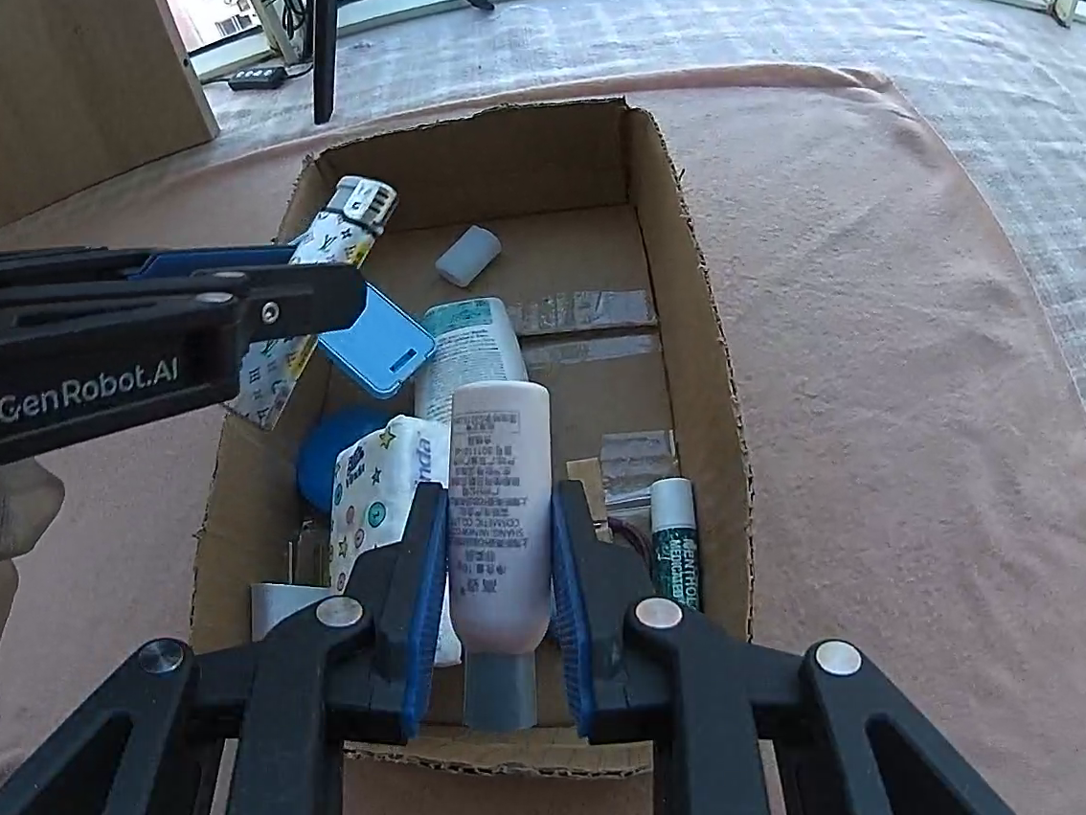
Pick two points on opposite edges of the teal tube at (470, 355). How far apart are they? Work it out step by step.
Actual size ≈ 4.0 cm
Endpoints: (422, 371), (517, 340)
Apparent size = √((517 − 422)² + (371 − 340)²) = 100 px
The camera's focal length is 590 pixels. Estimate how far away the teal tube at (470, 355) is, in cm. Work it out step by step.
Depth = focal length × actual size ÷ apparent size = 590 × 4.0 ÷ 100 = 23.6 cm
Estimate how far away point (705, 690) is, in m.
0.060
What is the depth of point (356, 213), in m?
0.168
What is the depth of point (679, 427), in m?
0.221
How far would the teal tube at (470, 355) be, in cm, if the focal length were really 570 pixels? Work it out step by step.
Depth = focal length × actual size ÷ apparent size = 570 × 4.0 ÷ 100 = 22.8 cm
